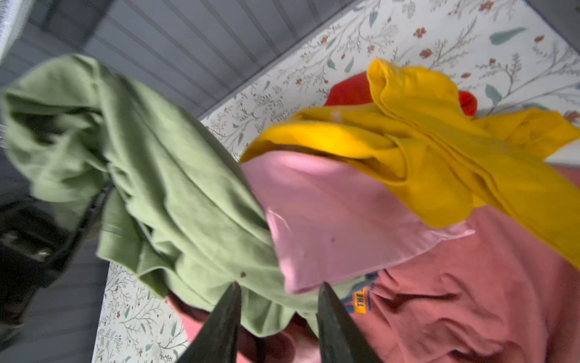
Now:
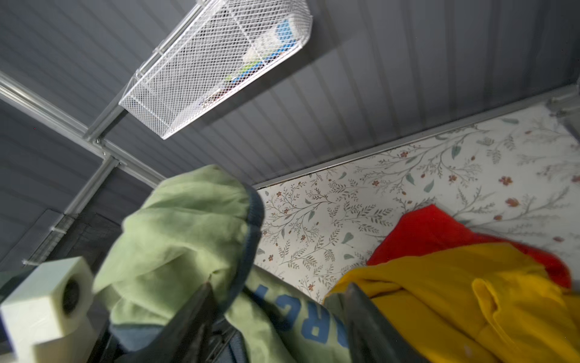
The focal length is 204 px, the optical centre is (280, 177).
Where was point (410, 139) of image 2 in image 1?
[329, 21]
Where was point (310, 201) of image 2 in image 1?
[238, 124]
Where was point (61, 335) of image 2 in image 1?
out of view
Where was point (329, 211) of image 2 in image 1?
[257, 128]
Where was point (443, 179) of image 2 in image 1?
[362, 53]
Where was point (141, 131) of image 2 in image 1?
out of view
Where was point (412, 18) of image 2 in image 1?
out of view
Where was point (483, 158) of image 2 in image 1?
[399, 16]
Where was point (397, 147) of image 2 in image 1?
[317, 34]
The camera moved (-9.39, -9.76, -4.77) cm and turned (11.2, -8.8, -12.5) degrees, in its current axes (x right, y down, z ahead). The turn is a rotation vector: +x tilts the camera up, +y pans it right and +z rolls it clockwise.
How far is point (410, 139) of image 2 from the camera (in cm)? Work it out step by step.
In image 1: (329, 21)
Lens distortion: small, but non-square pixels can throw off triangulation
Estimated depth ~ 50.2 cm
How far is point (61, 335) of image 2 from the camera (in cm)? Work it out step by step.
In image 1: out of view, so can't triangulate
Estimated depth ~ 11.2 cm
